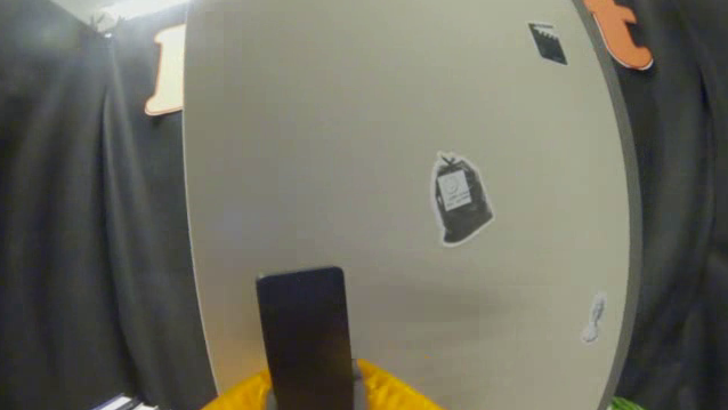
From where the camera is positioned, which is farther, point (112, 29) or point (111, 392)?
point (112, 29)

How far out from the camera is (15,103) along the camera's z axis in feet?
1.575

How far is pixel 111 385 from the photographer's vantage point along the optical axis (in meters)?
0.589

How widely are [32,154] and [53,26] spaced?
396 millimetres

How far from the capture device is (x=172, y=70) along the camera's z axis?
0.759m

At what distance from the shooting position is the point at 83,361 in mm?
545

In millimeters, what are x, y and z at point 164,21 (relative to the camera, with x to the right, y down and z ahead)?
(-518, -582, 792)

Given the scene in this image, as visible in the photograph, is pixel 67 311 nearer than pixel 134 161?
Yes

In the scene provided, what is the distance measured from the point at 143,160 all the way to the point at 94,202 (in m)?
0.165

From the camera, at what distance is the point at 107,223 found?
0.711 m

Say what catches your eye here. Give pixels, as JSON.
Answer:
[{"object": "pale shoe cabinet door", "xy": [383, 169]}, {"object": "dark handle", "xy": [306, 380]}]

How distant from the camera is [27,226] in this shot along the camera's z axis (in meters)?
0.501

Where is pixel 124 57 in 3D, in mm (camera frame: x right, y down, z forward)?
(-618, -461, 773)

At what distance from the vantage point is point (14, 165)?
18.94 inches

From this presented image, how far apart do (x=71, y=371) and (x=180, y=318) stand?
0.948 feet

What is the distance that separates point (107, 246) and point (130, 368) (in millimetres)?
337

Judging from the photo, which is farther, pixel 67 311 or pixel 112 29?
pixel 112 29

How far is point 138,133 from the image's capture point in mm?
740
